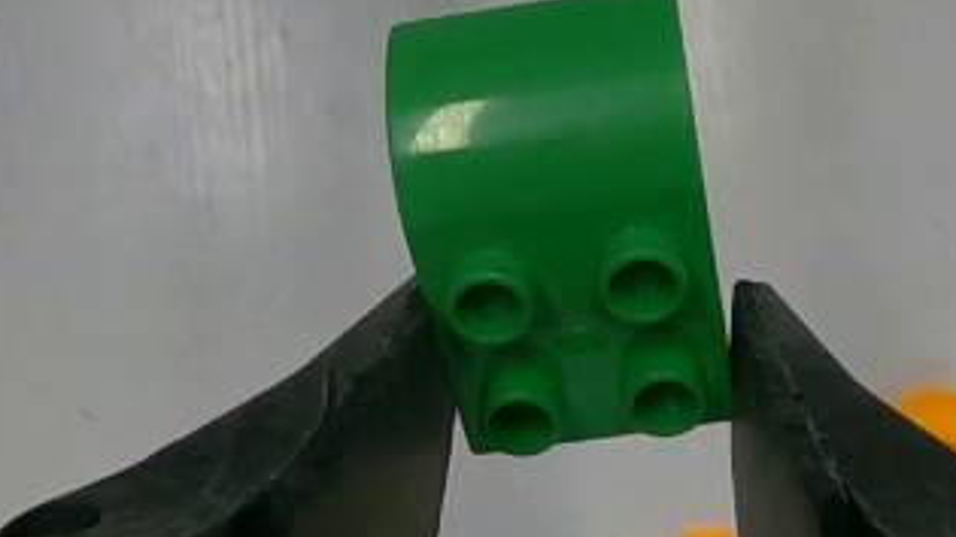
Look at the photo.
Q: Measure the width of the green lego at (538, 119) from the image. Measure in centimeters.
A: ~3.1 cm
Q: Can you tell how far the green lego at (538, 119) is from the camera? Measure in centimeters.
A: ~12.1 cm
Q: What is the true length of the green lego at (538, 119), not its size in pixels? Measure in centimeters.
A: ~4.9 cm
